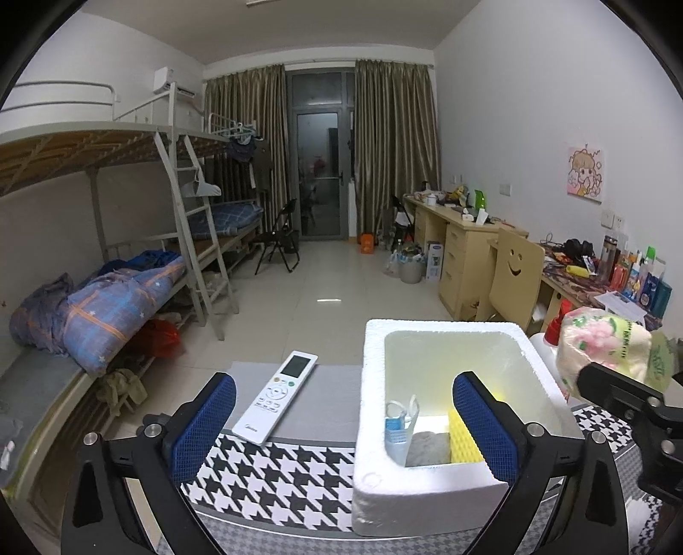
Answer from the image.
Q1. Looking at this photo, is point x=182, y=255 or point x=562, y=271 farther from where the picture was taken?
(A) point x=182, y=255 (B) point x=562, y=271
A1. (A) point x=182, y=255

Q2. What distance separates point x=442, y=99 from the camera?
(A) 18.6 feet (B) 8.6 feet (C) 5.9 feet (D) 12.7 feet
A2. (B) 8.6 feet

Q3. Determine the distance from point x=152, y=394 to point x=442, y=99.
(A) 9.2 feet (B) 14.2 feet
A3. (B) 14.2 feet

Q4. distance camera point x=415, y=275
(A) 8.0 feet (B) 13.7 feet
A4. (A) 8.0 feet

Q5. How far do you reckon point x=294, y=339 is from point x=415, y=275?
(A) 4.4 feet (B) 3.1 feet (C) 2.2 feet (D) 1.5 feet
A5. (A) 4.4 feet

